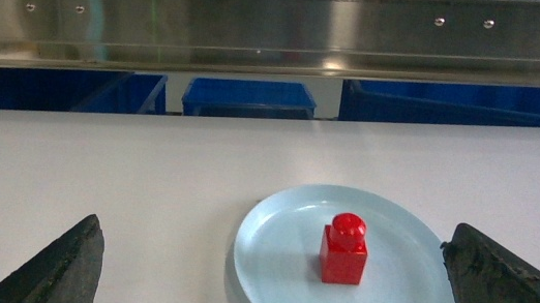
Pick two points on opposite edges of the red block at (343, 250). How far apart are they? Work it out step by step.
Actual span ~ 5.9 cm
Edge pixels: (342, 283), (346, 213)
Span in pixels = sqrt((346 - 342)**2 + (283 - 213)**2) = 70 px
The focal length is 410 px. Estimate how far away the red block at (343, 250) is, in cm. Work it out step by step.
Distance = focal length * actual span / span in pixels = 410 * 5.9 / 70 = 34.6 cm
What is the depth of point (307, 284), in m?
0.335
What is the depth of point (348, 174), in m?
0.475
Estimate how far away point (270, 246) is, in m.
0.370
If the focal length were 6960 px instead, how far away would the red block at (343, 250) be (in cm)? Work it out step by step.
Distance = focal length * actual span / span in pixels = 6960 * 5.9 / 70 = 586.6 cm
